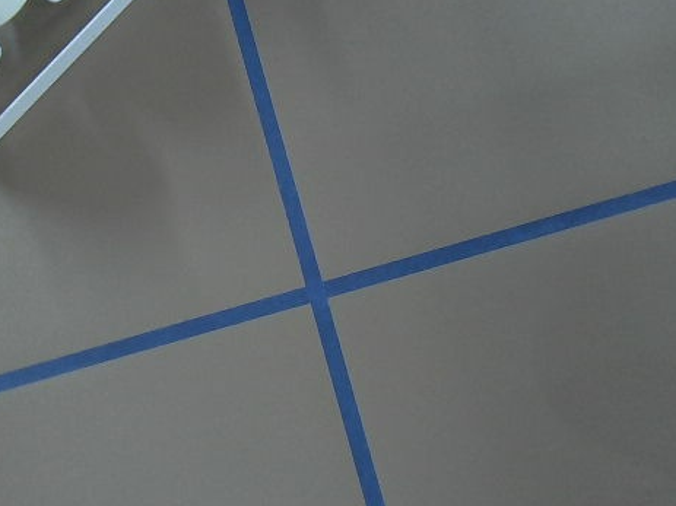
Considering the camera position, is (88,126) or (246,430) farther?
(88,126)

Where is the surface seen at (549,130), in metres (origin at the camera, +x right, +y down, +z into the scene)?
(0.123, -0.071, 0.399)

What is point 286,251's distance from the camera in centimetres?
39.6

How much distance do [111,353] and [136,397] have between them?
3.0cm

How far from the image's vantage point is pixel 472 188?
396mm

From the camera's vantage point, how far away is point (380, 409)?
0.38 metres

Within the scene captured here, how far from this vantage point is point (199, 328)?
39.3 centimetres

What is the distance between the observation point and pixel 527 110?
401 millimetres

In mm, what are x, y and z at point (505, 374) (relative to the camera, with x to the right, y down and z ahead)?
(94, 68, 381)

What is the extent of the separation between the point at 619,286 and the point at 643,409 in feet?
0.22

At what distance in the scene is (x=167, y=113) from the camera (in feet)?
1.35

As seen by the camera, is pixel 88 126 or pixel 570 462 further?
pixel 88 126

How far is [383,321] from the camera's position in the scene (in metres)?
0.39

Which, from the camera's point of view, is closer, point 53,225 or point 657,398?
point 657,398

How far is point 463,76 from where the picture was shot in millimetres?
406

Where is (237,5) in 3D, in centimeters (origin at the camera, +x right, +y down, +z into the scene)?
(-6.2, -15.3, 41.9)

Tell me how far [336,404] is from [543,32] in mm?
250

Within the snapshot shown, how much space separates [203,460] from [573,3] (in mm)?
344

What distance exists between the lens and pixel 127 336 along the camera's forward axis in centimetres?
39.4

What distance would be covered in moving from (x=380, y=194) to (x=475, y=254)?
0.07 meters

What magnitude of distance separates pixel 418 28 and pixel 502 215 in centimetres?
12.4
